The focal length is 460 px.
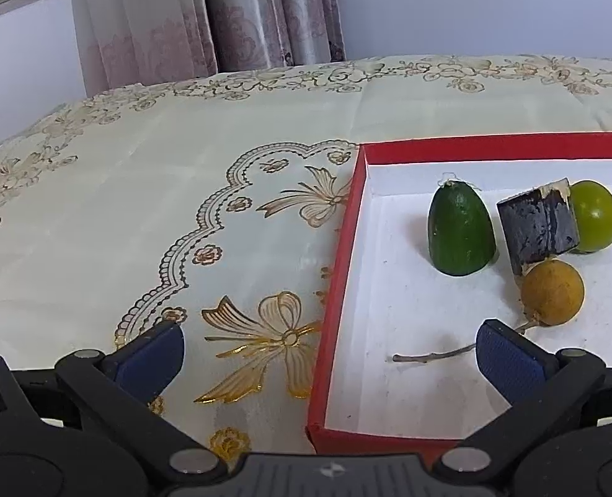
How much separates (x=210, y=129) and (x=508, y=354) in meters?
0.372

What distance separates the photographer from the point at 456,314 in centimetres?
19.5

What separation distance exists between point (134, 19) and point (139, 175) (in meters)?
0.516

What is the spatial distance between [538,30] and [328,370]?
3.648 feet

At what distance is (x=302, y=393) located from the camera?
0.179m

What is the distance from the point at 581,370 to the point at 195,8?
2.834 feet

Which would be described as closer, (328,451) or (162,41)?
(328,451)

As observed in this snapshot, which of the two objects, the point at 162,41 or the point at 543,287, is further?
the point at 162,41

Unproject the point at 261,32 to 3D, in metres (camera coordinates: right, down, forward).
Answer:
(-0.090, -0.414, 0.824)

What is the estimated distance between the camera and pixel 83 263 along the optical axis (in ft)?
0.909

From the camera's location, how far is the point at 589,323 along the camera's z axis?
17.3cm

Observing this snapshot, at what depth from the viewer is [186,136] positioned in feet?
1.365

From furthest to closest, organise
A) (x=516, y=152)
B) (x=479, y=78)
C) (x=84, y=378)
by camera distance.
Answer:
1. (x=479, y=78)
2. (x=516, y=152)
3. (x=84, y=378)

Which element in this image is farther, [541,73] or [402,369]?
[541,73]

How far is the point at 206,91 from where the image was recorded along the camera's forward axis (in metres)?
0.522

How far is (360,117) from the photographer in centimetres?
38.7

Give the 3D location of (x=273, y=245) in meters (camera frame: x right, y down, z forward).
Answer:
(-0.019, -0.002, 0.262)

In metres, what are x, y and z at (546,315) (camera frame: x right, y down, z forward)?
(0.097, 0.028, 0.169)

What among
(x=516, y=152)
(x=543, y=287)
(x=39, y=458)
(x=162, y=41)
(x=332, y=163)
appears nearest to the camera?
(x=39, y=458)

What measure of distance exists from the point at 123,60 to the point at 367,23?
0.702m

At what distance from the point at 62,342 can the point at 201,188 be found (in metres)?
0.157

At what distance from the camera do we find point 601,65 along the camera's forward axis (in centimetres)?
43.7

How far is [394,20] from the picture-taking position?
1.113 metres
